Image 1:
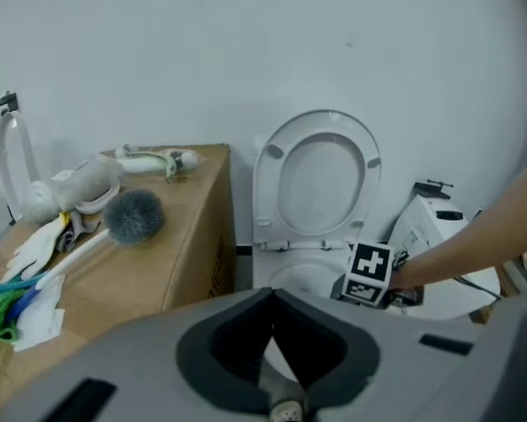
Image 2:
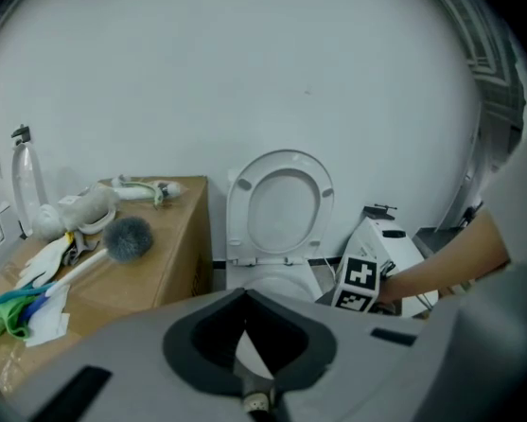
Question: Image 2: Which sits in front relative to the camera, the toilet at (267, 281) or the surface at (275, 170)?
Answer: The surface at (275, 170).

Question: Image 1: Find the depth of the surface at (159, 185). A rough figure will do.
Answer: ~38 cm.

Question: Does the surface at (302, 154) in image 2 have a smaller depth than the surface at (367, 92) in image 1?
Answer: Yes.

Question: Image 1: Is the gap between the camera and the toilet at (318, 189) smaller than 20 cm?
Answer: No.

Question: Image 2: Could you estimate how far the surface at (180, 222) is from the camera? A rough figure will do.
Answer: ~32 cm.

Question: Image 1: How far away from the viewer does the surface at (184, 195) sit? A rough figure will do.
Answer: ~34 cm.

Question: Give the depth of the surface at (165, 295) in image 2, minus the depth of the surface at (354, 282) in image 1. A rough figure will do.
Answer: -4 cm.

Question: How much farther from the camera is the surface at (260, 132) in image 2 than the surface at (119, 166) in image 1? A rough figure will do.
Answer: 19 cm.

